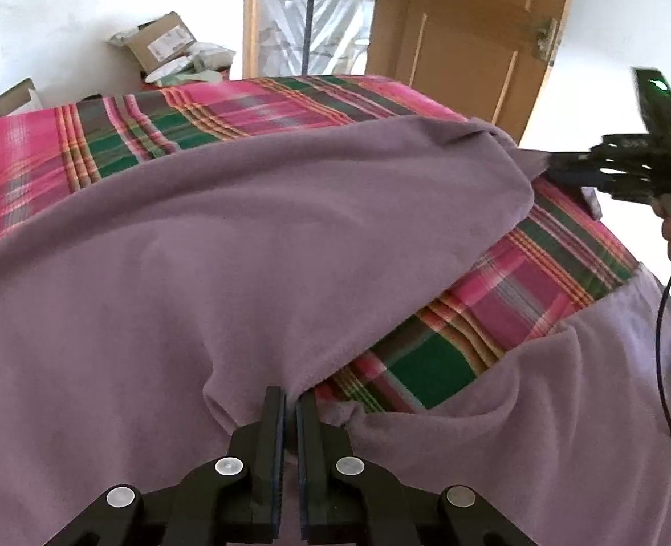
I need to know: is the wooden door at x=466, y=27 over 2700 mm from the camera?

Nope.

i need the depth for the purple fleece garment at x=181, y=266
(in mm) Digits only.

167

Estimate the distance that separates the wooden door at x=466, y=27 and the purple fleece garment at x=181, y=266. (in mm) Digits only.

1552

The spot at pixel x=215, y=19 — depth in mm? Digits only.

972

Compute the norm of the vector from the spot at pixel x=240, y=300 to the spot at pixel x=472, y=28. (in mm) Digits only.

1534

